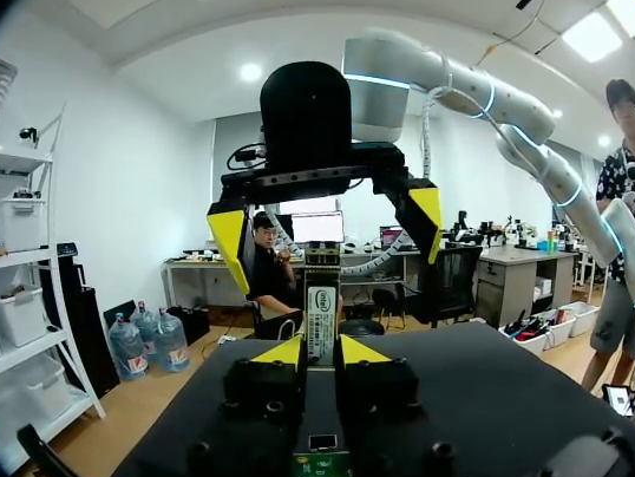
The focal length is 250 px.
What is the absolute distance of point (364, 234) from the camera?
3026 millimetres

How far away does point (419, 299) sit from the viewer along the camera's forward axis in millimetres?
1702

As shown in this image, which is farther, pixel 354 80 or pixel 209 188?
pixel 209 188

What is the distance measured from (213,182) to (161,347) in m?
2.427

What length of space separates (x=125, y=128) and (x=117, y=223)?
0.912 meters

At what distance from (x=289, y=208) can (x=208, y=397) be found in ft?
9.386

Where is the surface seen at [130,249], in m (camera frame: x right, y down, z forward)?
(-1.766, 0.095, 1.860)

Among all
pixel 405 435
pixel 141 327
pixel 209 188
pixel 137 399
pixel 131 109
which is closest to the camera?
pixel 405 435

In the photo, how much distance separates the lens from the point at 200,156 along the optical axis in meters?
3.087

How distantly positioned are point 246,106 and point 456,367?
3281mm

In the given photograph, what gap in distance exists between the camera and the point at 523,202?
99.21 inches

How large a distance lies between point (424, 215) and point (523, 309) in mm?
1985

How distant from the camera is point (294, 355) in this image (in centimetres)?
9.2

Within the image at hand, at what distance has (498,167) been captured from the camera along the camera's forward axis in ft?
8.548

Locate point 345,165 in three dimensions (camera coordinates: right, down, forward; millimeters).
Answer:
(20, -54, 178)

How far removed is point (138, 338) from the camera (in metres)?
1.356

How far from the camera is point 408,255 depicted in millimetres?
2477

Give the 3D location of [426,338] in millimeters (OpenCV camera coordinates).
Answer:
(258, 234, 512)

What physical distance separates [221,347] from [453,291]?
5.592 ft

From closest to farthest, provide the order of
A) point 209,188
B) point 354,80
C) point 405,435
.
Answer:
point 405,435 < point 354,80 < point 209,188

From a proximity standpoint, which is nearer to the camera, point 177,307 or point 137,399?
point 137,399

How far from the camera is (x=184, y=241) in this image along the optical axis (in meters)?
2.818

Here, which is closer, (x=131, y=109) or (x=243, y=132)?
(x=131, y=109)
